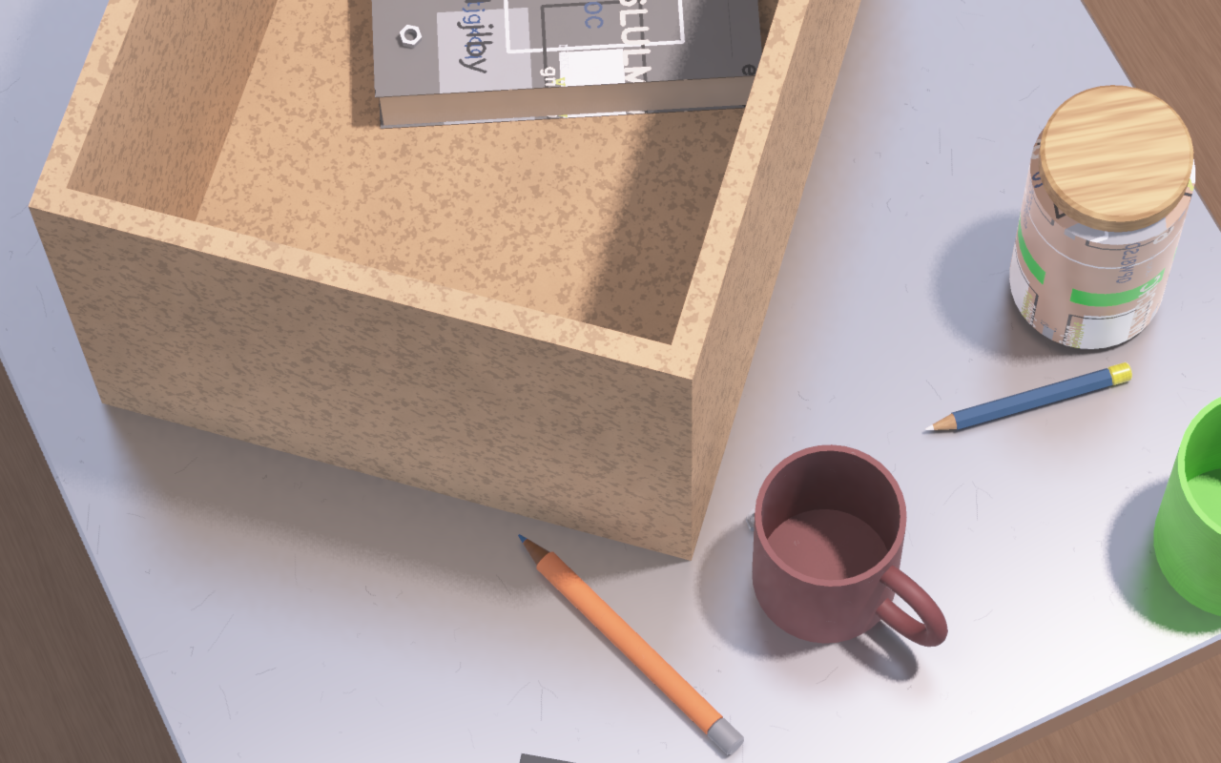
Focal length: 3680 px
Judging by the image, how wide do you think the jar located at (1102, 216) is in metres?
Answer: 0.07
